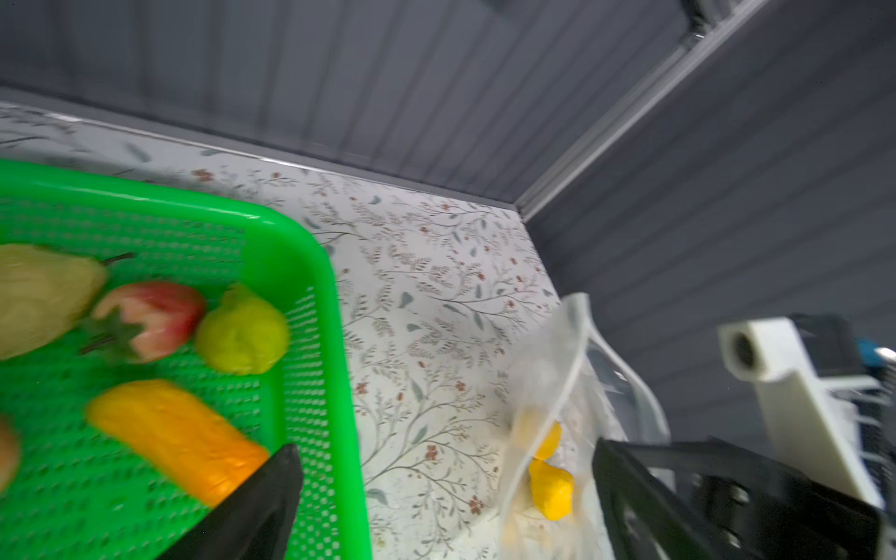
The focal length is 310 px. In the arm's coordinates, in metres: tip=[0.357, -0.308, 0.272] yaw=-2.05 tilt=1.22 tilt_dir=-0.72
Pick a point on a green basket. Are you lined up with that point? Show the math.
Green basket: at (88, 502)
Spot straight below the gripper: (274, 522)
Gap right in the picture ~ -0.117 m
Gap up in the picture ~ 0.007 m
Picture right, in the arm's axes = (cos(yaw), sin(yaw)) = (cos(-2.05), sin(-2.05)) = (-0.461, -0.887)
Picture up, in the arm's axes = (-sin(yaw), cos(yaw)) = (0.887, -0.461)
Move = gap right * picture right + gap up * picture up = -0.117 * (-0.461, -0.887) + 0.007 * (0.887, -0.461) = (0.060, 0.101) m
New position = tip + move = (0.357, -0.308) + (0.060, 0.101) = (0.417, -0.207) m
Length of the move = sqrt(0.060**2 + 0.101**2) = 0.117 m
Lined up (within 0.02 m)? 0.117 >= 0.02, so no
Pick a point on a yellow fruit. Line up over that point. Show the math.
Yellow fruit: at (244, 331)
Spot straight below the gripper: (274, 522)
Gap right in the picture ~ -0.070 m
Gap up in the picture ~ 0.109 m
Picture right, in the arm's axes = (cos(yaw), sin(yaw)) = (cos(-2.05), sin(-2.05)) = (-0.461, -0.887)
Picture up, in the arm's axes = (-sin(yaw), cos(yaw)) = (0.887, -0.461)
Move = gap right * picture right + gap up * picture up = -0.070 * (-0.461, -0.887) + 0.109 * (0.887, -0.461) = (0.129, 0.012) m
New position = tip + move = (0.357, -0.308) + (0.129, 0.012) = (0.486, -0.296) m
Length of the move = sqrt(0.129**2 + 0.012**2) = 0.130 m
Lined up before the move (within 0.02 m)? 0.130 >= 0.02, so no
